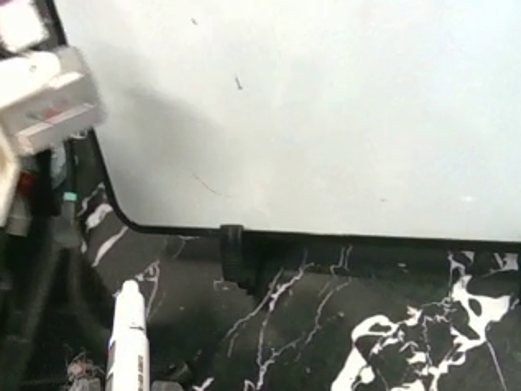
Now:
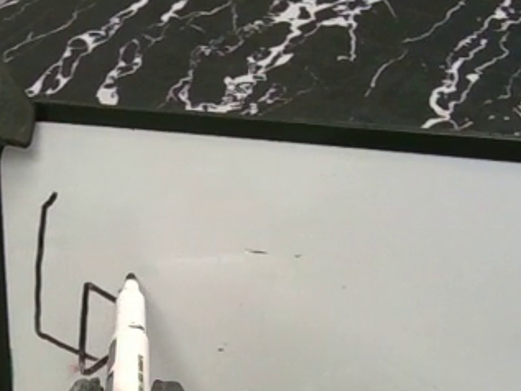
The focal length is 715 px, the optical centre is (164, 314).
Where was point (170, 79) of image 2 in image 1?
out of view
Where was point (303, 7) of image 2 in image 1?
out of view
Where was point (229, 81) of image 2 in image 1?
out of view
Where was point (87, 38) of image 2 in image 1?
out of view
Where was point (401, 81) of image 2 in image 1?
out of view
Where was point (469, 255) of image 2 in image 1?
out of view
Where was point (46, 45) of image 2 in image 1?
out of view
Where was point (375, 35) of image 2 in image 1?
out of view
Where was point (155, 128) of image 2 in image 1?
out of view
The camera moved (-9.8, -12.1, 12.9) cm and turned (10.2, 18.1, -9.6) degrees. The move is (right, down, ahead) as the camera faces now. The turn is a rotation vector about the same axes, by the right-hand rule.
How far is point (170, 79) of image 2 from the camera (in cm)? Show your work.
Match in image 1: out of view, so can't triangulate
Depth by eye ≈ 51.2 cm
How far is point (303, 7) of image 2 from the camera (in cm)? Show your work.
Match in image 1: out of view, so can't triangulate
Depth by eye ≈ 53.0 cm
